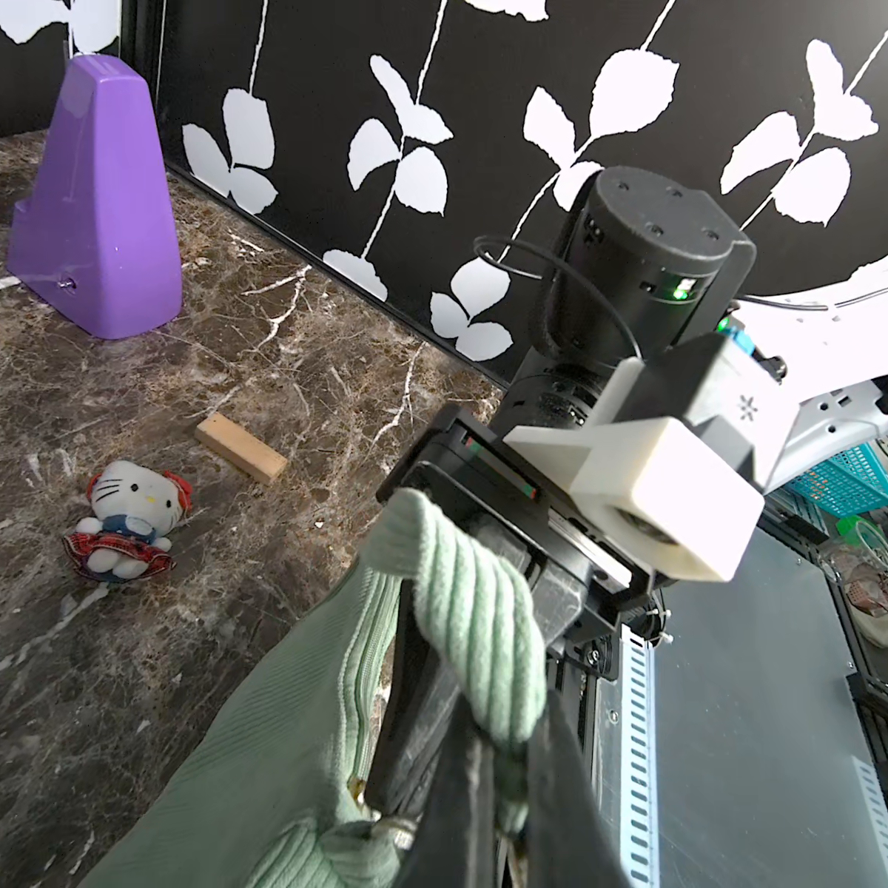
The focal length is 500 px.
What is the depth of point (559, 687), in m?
0.48
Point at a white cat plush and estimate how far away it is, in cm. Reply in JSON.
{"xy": [118, 547], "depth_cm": 32.0}
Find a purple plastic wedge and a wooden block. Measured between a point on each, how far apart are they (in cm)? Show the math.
Purple plastic wedge: pixel (92, 251), depth: about 40.2 cm
Wooden block: pixel (221, 433), depth: about 44.1 cm
Offset in the image plane: about 16.1 cm
Depth offset = 44.1 - 40.2 = 3.9 cm
Distance = sqrt(offset in the image plane^2 + depth offset^2) = sqrt(16.1^2 + 3.9^2) = 16.6 cm
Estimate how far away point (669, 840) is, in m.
0.45
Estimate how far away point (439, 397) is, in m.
0.64
